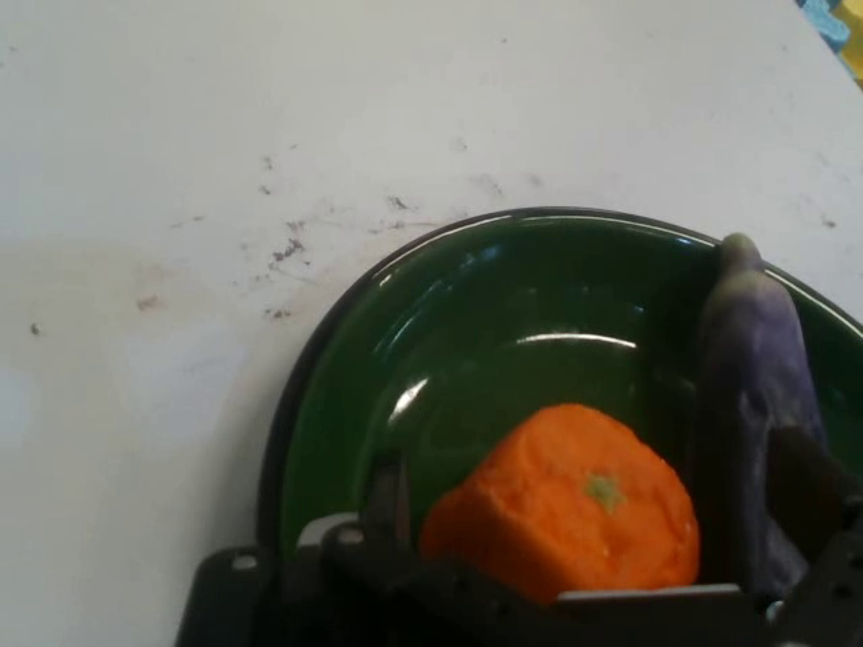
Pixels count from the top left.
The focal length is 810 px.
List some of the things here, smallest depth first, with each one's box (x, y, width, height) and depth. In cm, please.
1. orange toy vegetable: [419, 404, 279, 199]; 18.0 cm
2. purple toy eggplant: [686, 233, 141, 364]; 23.3 cm
3. green bowl: [259, 209, 604, 346]; 25.5 cm

